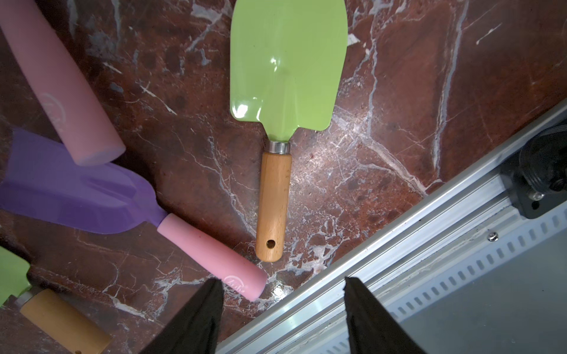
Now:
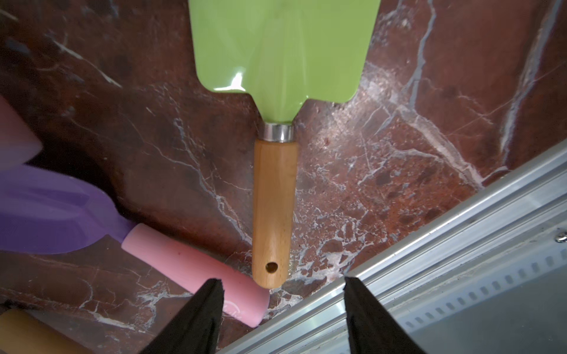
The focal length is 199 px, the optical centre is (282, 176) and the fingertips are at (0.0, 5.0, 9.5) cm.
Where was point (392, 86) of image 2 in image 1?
[354, 121]
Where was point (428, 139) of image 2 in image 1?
[382, 157]
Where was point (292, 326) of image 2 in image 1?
[284, 318]
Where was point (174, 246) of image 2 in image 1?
[196, 232]
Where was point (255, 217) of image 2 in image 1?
[260, 207]
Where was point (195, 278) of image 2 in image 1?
[211, 257]
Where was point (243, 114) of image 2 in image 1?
[255, 135]
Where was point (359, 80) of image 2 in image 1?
[331, 117]
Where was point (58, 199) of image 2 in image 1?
[116, 190]
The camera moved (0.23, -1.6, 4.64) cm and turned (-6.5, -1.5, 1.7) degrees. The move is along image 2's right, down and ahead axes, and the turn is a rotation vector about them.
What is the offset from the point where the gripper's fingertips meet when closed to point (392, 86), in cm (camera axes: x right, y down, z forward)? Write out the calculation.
In image 1: (354, 121)
Lens distortion: small
Without the rotation = (354, 121) rotated by (6.5, 1.5, -1.7) degrees = (361, 93)
Shift in x = 361 - 392 = -31 px
Pixels from centre = 361 - 282 = 79 px
Depth = (focal length * move right - pixels from centre * move ahead) / shift = (199 * 0.23 - 79 * 4.64) / (-31) = (45.77 - 366.56) / (-31) = -320.79 / (-31) = 10.3 cm
Right of the camera: about 5.7 cm
Down from the camera: about -4.4 cm
Offset = (right, down, depth) - fingertips = (5.7, -4.4, 10.3) - (0.0, 5.0, 9.5) = (5.7, -9.4, 0.8) cm
Would the fingertips close on that exact spot? no
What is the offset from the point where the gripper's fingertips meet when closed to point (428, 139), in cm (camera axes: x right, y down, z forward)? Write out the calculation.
In image 1: (382, 157)
Lens distortion: small
Without the rotation = (382, 157) rotated by (6.5, 1.5, -1.7) degrees = (390, 130)
Shift in x = 390 - 428 = -38 px
Pixels from centre = 390 - 282 = 108 px
Depth = (focal length * move right - pixels from centre * move ahead) / shift = (199 * 0.23 - 108 * 4.64) / (-38) = (45.77 - 501.12) / (-38) = -455.35 / (-38) = 12.0 cm
Right of the camera: about 8.9 cm
Down from the camera: about -2.1 cm
Offset = (right, down, depth) - fingertips = (8.9, -2.1, 12.0) - (0.0, 5.0, 9.5) = (8.9, -7.1, 2.5) cm
Would the fingertips close on that exact spot? no
